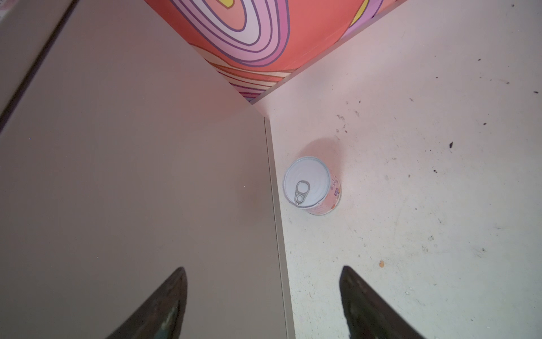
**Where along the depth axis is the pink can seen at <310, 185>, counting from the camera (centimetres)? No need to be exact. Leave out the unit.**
28

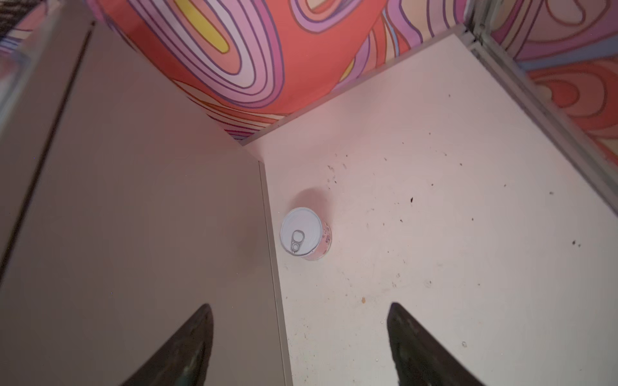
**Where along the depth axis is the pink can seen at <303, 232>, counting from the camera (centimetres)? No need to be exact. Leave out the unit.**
35

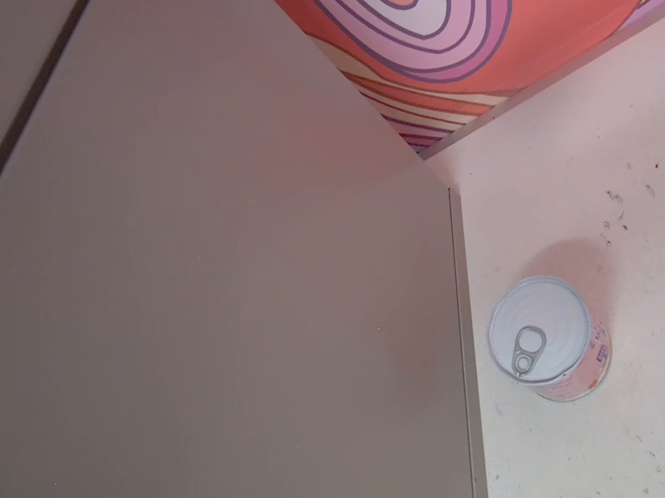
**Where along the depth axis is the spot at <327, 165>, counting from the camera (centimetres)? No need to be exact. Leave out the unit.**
30

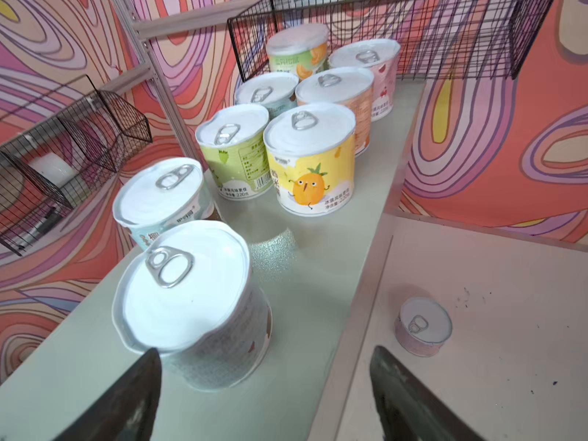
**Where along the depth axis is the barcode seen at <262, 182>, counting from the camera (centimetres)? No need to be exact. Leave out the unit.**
25

